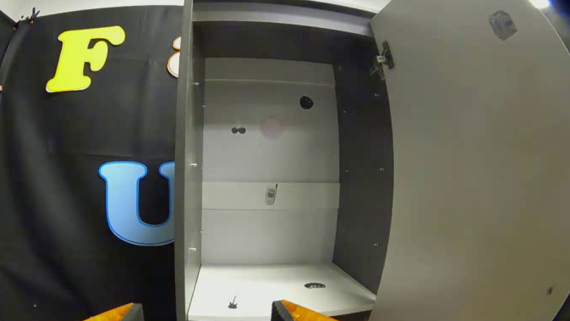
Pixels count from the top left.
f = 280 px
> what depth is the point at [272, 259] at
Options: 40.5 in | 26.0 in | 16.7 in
26.0 in
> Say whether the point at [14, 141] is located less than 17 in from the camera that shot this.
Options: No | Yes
No
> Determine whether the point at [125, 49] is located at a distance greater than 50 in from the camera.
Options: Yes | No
No
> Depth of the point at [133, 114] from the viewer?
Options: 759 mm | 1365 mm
759 mm
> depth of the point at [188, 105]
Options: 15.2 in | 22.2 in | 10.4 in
15.2 in
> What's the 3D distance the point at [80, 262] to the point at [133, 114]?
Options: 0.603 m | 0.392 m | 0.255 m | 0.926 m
0.603 m
